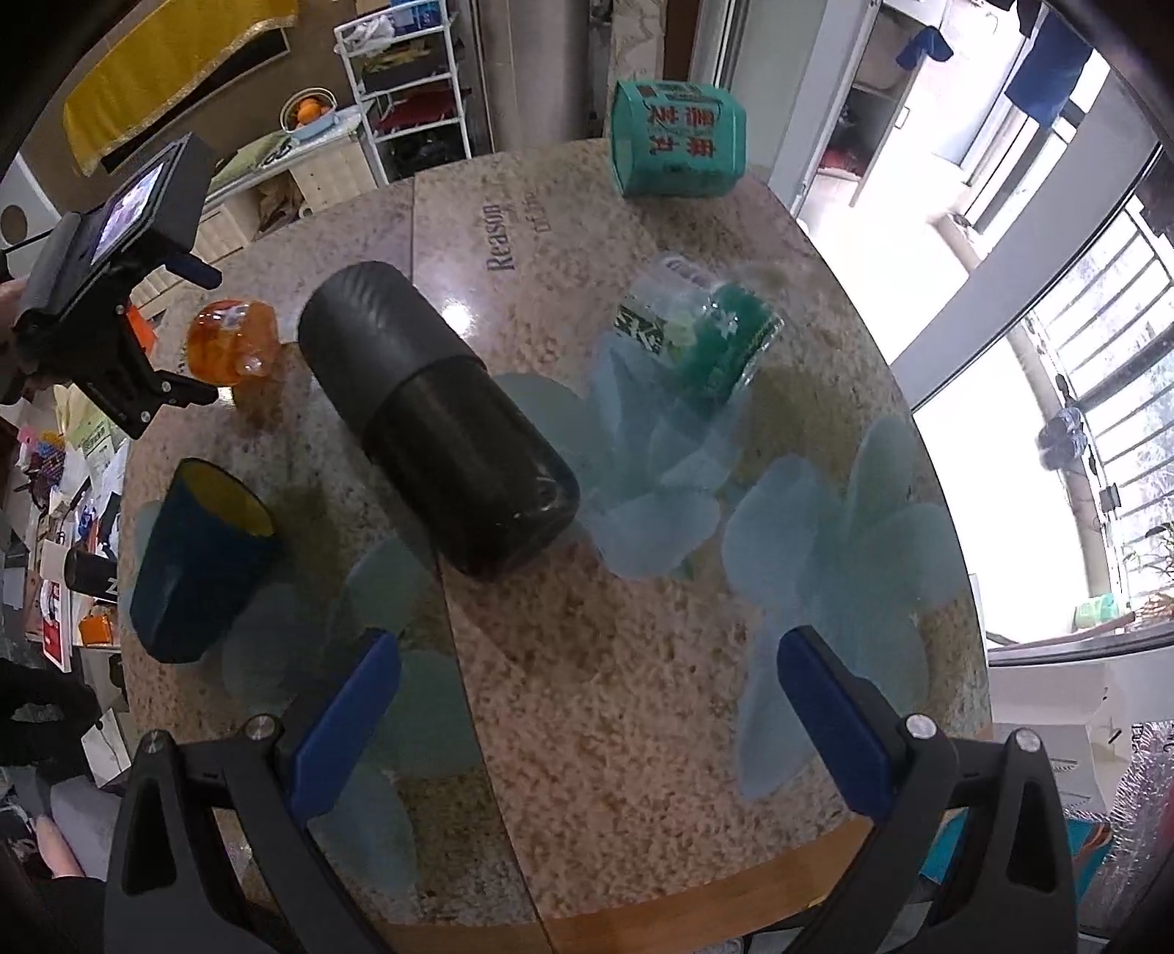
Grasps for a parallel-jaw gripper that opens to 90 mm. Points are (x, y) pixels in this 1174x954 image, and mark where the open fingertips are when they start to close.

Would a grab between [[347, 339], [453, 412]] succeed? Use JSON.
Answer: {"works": false, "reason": "too_narrow"}

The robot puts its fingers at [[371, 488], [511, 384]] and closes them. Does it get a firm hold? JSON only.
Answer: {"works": true}

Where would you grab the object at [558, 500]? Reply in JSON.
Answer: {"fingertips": [[351, 465], [495, 351]]}

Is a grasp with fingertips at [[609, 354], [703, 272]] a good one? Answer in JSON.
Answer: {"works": true}

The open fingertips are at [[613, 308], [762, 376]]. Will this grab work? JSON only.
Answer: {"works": true}

